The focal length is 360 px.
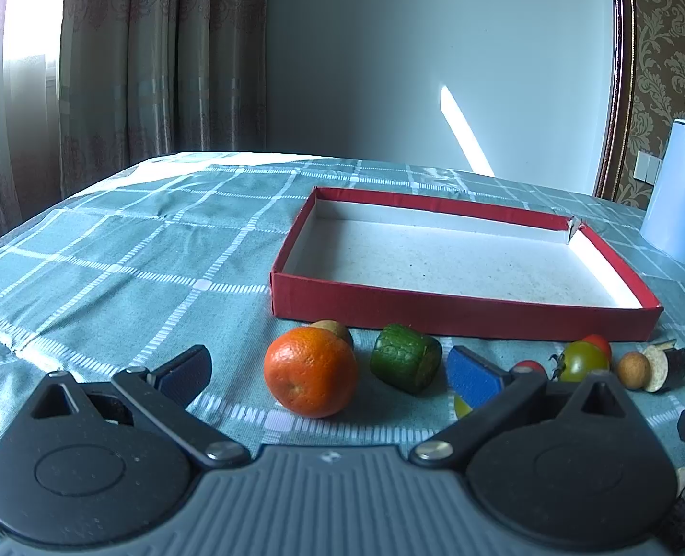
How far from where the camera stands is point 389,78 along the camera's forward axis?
1.059 m

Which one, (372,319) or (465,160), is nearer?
(372,319)

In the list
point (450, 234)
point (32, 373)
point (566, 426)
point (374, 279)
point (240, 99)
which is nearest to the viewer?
point (566, 426)

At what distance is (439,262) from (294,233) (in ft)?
0.429

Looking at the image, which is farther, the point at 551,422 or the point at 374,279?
the point at 374,279

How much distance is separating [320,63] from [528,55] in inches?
28.24

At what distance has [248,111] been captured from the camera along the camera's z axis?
1.210 m

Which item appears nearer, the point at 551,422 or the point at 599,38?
the point at 551,422

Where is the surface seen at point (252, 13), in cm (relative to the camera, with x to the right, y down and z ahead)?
(-32.9, -98.1, 103.1)

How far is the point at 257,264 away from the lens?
0.949ft

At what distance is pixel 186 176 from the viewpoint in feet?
1.672

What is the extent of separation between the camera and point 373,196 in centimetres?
36.9

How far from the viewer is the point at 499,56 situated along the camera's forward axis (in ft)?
2.911

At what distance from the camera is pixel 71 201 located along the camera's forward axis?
40.8 centimetres

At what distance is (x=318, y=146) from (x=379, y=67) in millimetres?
375

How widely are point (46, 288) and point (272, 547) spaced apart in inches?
11.76

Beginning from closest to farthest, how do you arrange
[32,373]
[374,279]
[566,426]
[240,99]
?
1. [566,426]
2. [32,373]
3. [374,279]
4. [240,99]

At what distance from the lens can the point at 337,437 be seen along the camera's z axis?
6.12 inches

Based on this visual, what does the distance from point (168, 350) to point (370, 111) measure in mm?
1145

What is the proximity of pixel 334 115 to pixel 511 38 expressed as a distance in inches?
26.85

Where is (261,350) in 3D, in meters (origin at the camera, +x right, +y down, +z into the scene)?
(-0.047, 0.042, 0.202)

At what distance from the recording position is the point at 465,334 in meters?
0.222

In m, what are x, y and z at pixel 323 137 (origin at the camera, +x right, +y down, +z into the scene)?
(-0.066, -0.514, 1.235)
